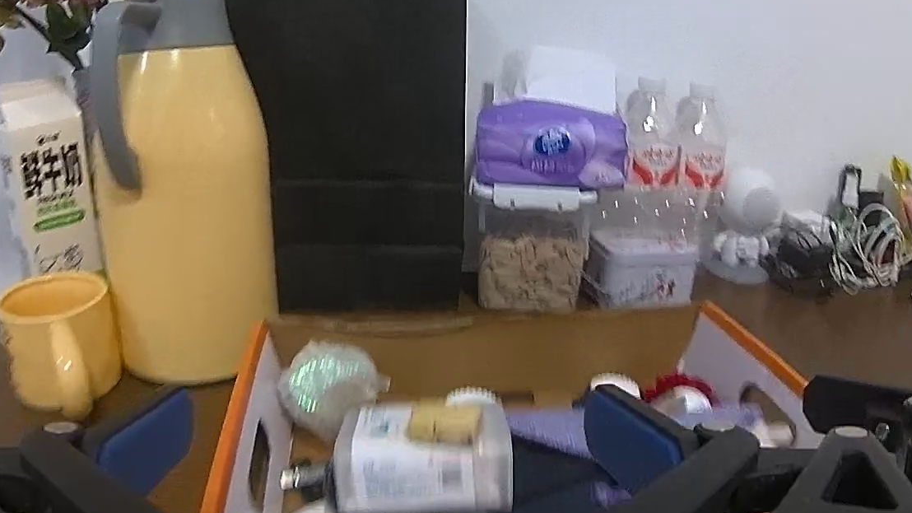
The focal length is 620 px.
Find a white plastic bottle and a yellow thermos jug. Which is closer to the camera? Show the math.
White plastic bottle: at (423, 467), depth ≈ 26.0 cm
Yellow thermos jug: at (184, 199), depth ≈ 40.9 cm
Comparison: 26.0 < 40.9
Closer: white plastic bottle
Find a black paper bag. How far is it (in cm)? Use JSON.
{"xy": [365, 133], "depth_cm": 54.3}
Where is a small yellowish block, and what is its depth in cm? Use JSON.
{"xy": [444, 423], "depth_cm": 26.6}
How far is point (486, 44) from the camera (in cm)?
62.6
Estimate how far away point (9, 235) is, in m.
0.67
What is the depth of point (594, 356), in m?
0.42
